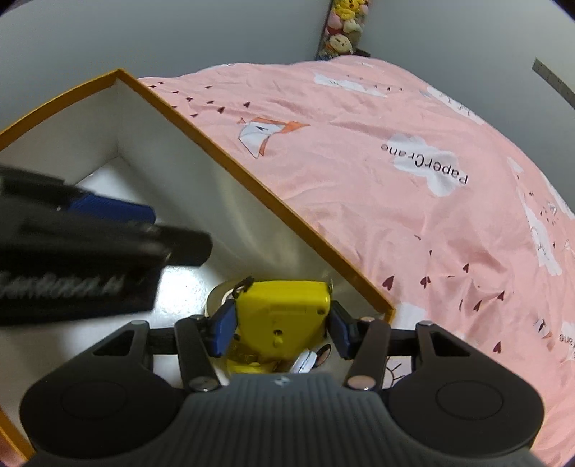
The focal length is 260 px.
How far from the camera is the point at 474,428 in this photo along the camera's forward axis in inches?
1.32

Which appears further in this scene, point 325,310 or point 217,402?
point 325,310

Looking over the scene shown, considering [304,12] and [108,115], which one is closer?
[108,115]

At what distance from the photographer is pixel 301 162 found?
34.7cm

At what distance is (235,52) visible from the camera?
127.0 cm

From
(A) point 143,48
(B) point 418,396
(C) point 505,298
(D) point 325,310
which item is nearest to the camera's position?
(B) point 418,396

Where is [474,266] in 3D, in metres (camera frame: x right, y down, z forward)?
(0.281, 0.035, 0.323)

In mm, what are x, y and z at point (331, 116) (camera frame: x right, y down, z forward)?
(94, -243, 476)

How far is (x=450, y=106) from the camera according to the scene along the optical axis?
75.6cm

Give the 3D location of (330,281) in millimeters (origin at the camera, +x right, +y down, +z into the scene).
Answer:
(33, 27, 182)

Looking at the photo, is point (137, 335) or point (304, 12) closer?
point (137, 335)

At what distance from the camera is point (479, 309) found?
24.9 cm

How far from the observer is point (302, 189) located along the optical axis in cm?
31.5

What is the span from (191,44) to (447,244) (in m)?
1.41

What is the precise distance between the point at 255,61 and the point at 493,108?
1605 mm

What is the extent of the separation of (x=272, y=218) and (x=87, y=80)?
1239 mm

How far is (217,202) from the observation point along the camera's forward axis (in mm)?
201

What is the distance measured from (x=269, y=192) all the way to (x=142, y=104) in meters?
0.13

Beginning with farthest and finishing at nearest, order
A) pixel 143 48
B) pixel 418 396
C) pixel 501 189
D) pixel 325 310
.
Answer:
pixel 143 48, pixel 501 189, pixel 325 310, pixel 418 396

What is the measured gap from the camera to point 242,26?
1.15m

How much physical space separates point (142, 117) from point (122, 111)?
39 mm

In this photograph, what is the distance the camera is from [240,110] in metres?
0.42

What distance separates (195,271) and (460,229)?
370 millimetres
